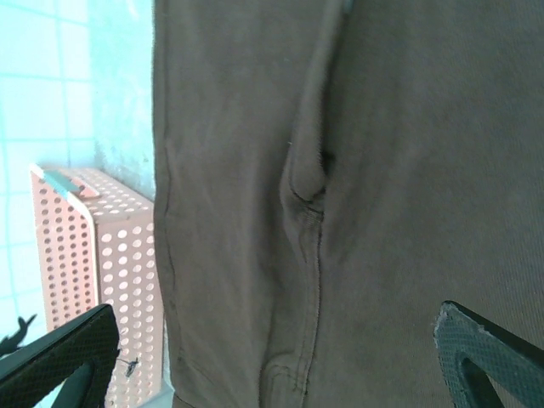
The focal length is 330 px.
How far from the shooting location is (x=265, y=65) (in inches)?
9.54

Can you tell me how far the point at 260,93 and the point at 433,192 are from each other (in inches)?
5.59

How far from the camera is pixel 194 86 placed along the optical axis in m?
0.302

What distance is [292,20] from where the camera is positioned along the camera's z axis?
0.220 meters

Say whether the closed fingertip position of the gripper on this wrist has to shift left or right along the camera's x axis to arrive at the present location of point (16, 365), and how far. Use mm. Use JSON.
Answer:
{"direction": "left", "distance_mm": 50}

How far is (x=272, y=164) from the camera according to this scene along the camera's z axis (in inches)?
9.94

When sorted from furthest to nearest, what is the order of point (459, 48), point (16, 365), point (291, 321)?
point (291, 321)
point (459, 48)
point (16, 365)

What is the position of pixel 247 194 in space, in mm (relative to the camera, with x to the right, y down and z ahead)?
(-19, -11, 273)

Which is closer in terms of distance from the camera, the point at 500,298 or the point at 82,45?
the point at 500,298

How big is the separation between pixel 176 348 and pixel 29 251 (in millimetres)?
266

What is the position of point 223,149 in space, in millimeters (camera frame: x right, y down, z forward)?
(-41, -50, 288)

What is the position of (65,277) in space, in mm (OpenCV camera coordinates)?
(-313, 107, 501)

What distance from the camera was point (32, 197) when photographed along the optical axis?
438 mm

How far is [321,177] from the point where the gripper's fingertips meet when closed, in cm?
12.1

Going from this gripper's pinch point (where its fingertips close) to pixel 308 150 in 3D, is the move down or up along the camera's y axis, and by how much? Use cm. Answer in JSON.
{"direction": "up", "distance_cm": 6.7}

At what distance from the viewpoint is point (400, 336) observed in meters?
0.204

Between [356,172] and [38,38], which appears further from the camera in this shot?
[38,38]

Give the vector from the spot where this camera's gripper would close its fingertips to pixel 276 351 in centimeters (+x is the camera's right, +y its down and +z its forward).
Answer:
(0.3, 8.2, 16.9)

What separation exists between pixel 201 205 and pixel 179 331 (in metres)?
0.158

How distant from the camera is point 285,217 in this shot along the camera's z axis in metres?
0.237

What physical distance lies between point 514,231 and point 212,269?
0.242m

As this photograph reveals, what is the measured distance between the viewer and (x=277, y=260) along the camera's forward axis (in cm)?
24.9

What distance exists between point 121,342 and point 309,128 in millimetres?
324

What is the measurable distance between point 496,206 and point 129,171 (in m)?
0.388

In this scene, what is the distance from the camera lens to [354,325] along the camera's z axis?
226 mm

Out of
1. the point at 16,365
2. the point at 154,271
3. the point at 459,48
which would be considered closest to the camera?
the point at 16,365
